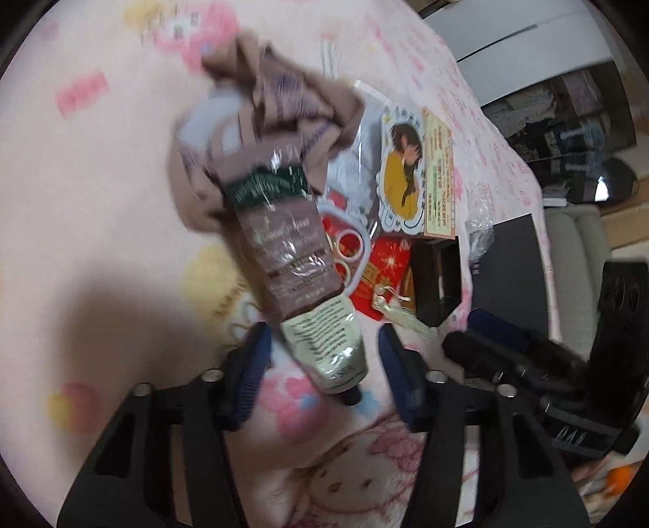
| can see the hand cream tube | true |
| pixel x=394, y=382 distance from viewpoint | 9cm |
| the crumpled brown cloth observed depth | 10cm |
